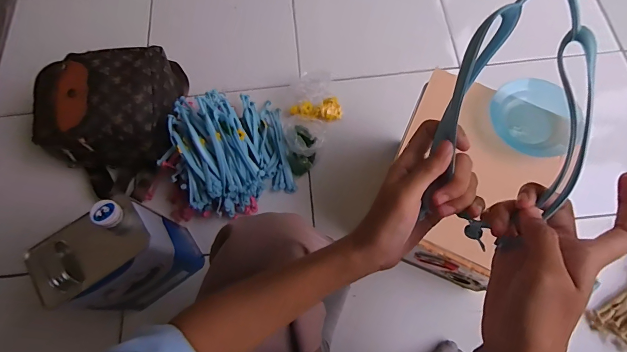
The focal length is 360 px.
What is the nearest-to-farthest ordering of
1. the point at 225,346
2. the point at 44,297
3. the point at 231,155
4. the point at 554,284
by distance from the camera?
the point at 554,284
the point at 225,346
the point at 44,297
the point at 231,155

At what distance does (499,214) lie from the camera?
25.4cm

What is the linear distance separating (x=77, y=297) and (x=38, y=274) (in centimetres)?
6.7

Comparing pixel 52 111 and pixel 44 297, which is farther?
pixel 52 111

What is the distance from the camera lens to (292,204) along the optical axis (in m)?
0.783

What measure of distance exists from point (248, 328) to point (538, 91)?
556 millimetres

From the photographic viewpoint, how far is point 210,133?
2.240ft

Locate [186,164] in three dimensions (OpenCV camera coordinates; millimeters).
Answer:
(-258, -22, 723)

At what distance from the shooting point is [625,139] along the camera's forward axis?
2.690 feet

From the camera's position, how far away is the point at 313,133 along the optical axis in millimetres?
796

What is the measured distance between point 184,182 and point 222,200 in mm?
91

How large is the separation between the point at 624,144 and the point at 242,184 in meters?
0.869

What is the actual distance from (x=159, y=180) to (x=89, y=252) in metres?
0.261

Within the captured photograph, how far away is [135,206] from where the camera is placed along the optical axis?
0.549 meters

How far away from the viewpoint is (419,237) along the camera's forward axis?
301 mm

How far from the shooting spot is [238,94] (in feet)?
2.711

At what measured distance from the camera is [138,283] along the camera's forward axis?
582mm

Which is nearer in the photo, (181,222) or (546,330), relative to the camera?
(546,330)

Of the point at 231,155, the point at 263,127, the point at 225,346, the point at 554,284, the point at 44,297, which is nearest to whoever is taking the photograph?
the point at 554,284

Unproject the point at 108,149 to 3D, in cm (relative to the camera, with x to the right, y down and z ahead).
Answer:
(-41.5, -5.4, 72.2)

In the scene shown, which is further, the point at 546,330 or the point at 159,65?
the point at 159,65

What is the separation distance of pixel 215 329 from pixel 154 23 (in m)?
0.909

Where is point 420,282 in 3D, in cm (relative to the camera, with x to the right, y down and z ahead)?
(20.6, 20.5, 68.8)
